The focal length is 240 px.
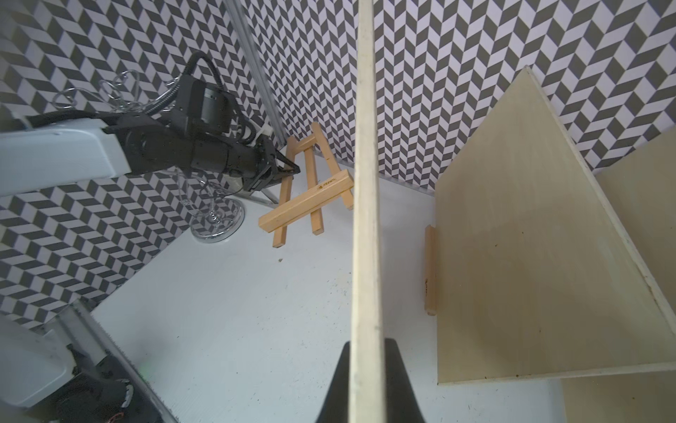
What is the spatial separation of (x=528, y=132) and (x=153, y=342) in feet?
2.571

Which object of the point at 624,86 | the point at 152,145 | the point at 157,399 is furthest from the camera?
the point at 157,399

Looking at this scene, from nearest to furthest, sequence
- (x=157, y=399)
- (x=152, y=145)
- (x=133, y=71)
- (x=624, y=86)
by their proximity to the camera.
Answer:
(x=152, y=145) < (x=624, y=86) < (x=157, y=399) < (x=133, y=71)

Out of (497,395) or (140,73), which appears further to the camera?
(140,73)

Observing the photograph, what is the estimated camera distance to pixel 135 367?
488 mm

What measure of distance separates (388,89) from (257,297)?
55.8cm

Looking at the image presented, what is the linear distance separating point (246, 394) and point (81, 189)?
0.569 meters

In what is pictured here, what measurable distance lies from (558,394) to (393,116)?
2.024ft

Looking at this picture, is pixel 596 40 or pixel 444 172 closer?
pixel 596 40

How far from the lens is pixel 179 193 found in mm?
716

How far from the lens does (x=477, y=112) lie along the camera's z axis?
499mm

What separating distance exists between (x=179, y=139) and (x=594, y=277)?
489 mm

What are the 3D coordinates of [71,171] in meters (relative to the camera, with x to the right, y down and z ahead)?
(-0.318, -0.049, 0.273)

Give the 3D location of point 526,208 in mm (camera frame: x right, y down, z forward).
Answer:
(218, -10, 287)

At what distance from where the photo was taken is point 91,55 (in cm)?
49.9

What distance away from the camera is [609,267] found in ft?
0.606

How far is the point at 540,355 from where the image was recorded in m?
0.223

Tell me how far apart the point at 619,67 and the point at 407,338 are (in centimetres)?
53.7

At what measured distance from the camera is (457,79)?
18.95 inches

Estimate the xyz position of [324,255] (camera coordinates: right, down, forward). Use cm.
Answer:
(-5.5, 9.2, 60.3)

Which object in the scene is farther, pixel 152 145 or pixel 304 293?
pixel 304 293

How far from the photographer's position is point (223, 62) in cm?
71.1

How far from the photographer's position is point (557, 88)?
40.7cm
